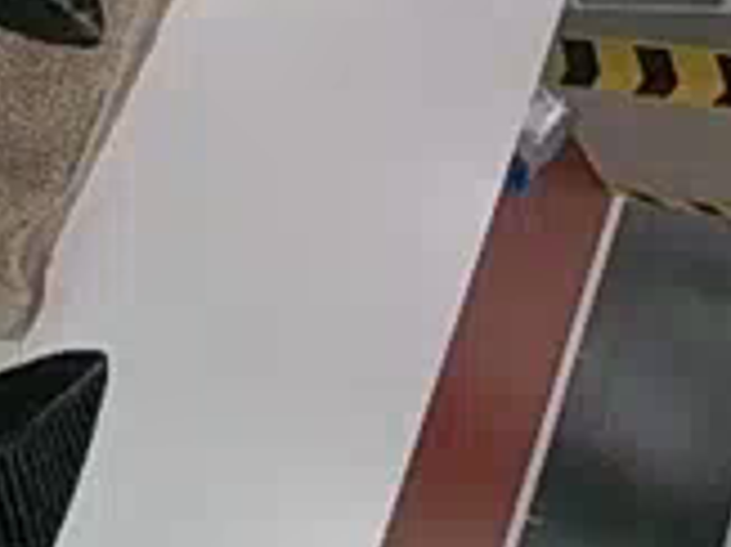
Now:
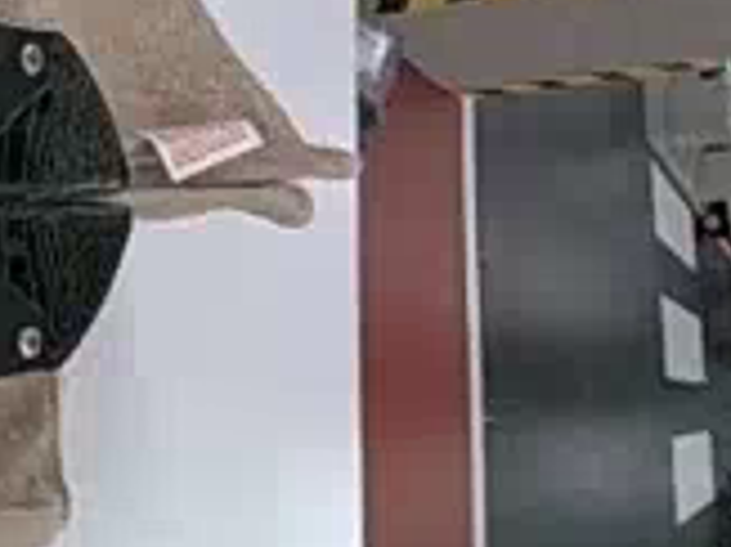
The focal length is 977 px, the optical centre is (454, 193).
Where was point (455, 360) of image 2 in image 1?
[519, 449]
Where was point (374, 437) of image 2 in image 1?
[413, 495]
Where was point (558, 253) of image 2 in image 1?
[656, 381]
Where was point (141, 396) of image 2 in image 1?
[172, 325]
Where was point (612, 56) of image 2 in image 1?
out of view
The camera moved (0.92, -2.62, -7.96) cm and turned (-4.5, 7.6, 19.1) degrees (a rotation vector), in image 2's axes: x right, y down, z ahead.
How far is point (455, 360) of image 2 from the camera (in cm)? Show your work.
In image 1: (519, 449)
Lens distortion: small
With the camera's turn undone = (519, 449) rotated by (4.5, -7.6, -19.1) degrees = (458, 355)
Parallax in y = 355 - 360 = -5 px, too small to triangulate
Estimated depth ≈ 294.5 cm
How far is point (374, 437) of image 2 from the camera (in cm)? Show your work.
In image 1: (413, 495)
Lens distortion: small
With the camera's turn undone = (413, 495) rotated by (4.5, -7.6, -19.1) degrees = (374, 434)
Parallax in y = 434 - 437 = -3 px, too small to triangulate
Estimated depth ≈ 239.6 cm
